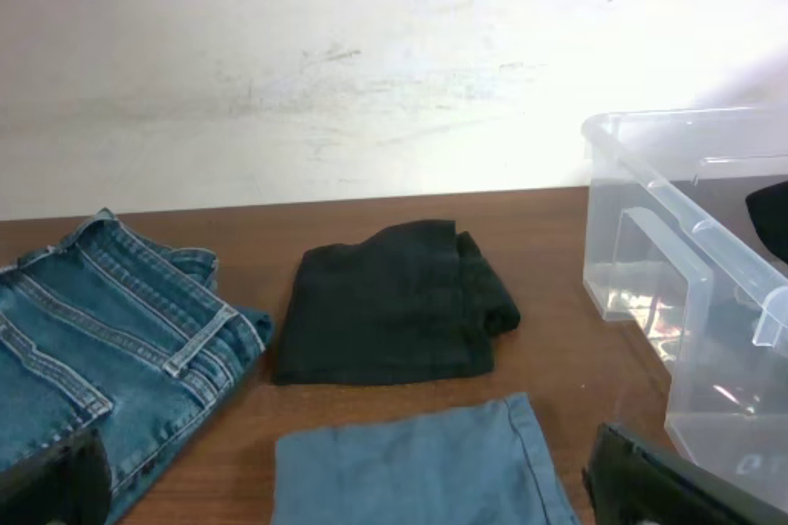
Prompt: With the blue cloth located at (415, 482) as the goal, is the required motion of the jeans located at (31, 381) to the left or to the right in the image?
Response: right

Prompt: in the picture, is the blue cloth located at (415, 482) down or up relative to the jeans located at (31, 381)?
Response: down

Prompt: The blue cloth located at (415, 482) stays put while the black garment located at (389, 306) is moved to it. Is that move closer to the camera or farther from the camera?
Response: closer

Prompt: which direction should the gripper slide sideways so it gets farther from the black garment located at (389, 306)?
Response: left

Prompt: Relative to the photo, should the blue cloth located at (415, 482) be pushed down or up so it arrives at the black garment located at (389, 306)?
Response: up

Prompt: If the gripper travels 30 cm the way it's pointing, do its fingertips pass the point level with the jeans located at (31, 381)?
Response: yes

